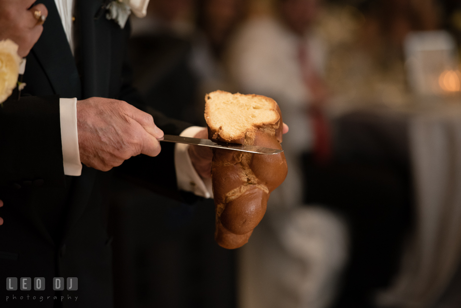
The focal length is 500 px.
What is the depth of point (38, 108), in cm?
56.6
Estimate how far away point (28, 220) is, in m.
0.645
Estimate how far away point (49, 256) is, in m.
0.667
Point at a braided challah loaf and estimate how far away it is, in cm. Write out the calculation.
Pixel: (244, 167)
Opposite edges: (239, 246), (245, 95)
Apparent size = √((245 - 239)² + (246 - 95)²) = 151 px
True size ≈ 19.5 cm
Distance from the camera = focal length · true size / apparent size = 500 · 19.5 / 151 = 64.6 cm
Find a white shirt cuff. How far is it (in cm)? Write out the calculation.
Pixel: (69, 136)
Opposite edges: (66, 99), (72, 175)
Apparent size = √((72 - 66)² + (175 - 99)²) = 76 px
True size ≈ 8.8 cm
Distance from the camera = focal length · true size / apparent size = 500 · 8.8 / 76 = 57.9 cm
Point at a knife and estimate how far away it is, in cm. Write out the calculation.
Pixel: (219, 145)
Opposite edges: (157, 139), (283, 151)
Apparent size = √((283 - 157)² + (151 - 139)²) = 127 px
True size ≈ 15.7 cm
Distance from the camera = focal length · true size / apparent size = 500 · 15.7 / 127 = 61.8 cm
